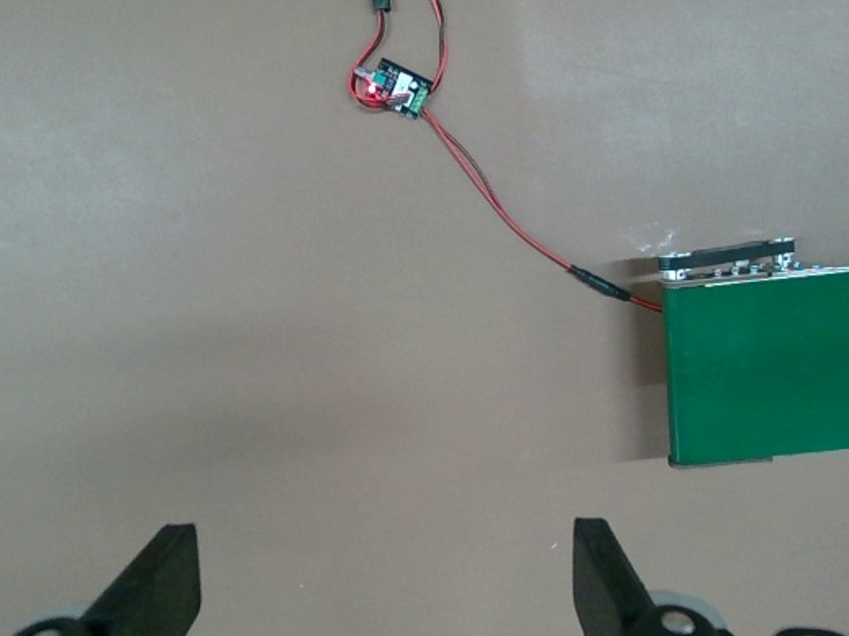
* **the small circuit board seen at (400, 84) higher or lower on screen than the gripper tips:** higher
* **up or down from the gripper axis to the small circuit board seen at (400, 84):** up
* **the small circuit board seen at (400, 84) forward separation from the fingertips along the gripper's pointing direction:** 0.39 meters
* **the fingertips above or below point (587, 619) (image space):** above
